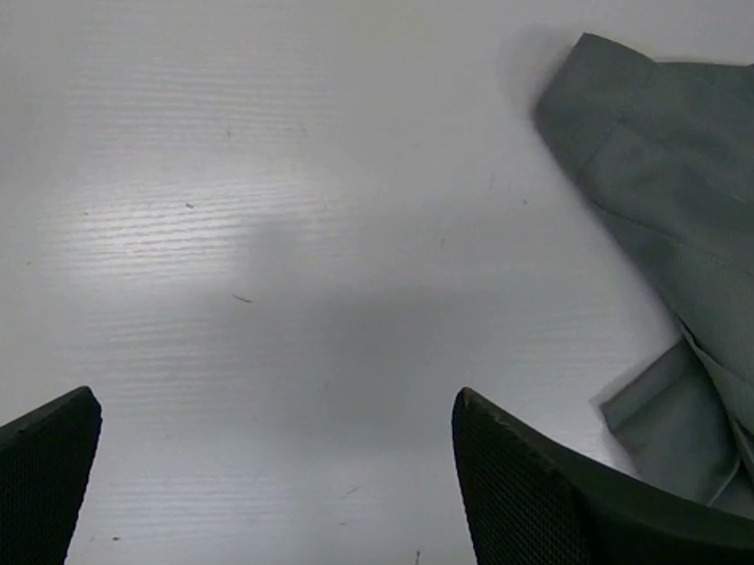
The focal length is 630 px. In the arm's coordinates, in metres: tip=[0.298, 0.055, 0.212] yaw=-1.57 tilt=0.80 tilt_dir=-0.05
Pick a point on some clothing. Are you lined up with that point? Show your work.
Clothing: at (687, 154)
Where the gripper would land if lowered vertically: (270, 324)
Gap right in the image ≈ 0.215 m
Gap up in the image ≈ 0.089 m
Image right, in the arm's axes = (cos(yaw), sin(yaw)) = (cos(-1.57), sin(-1.57)) = (0.001, -1.000)
Image up, in the arm's axes = (-sin(yaw), cos(yaw)) = (1.000, 0.001)
Move = gap right × image right + gap up × image up = 0.215 × (0.001, -1.000) + 0.089 × (1.000, 0.001) = (0.089, -0.215) m
Goal = tip + move = (0.298, 0.055) + (0.089, -0.215) = (0.387, -0.160) m
Distance to move = √(0.089² + (-0.215)²) = 0.233 m
Lined up (within 0.02 m)? 0.233 ≥ 0.02, so no
